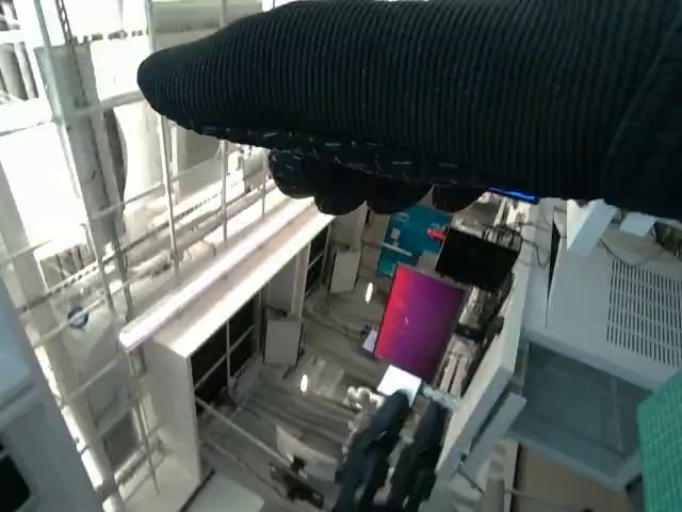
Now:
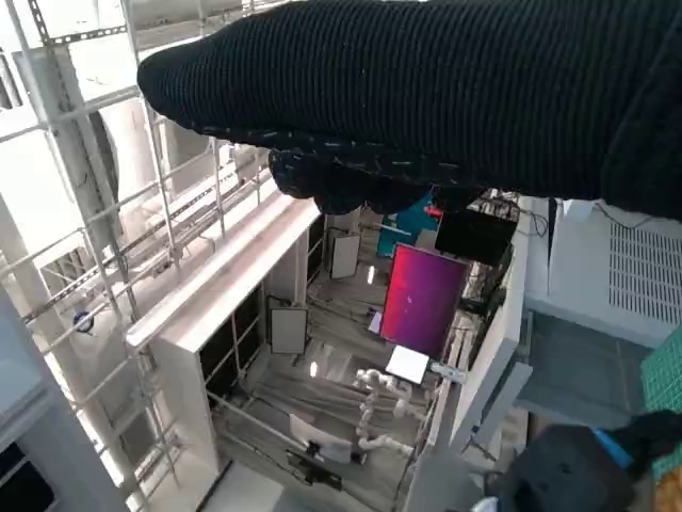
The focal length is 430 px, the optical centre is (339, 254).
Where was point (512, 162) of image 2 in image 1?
on the gripper
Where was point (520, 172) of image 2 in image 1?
on the gripper
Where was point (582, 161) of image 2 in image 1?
on the gripper
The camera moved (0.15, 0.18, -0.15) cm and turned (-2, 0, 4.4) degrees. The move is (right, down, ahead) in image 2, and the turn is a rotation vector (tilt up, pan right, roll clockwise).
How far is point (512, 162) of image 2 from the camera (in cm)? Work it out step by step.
Match in image 1: it moves with the camera, so can't triangulate
Depth ≈ 6.3 cm
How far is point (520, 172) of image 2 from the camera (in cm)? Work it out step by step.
Match in image 1: it moves with the camera, so can't triangulate
Depth ≈ 6.3 cm
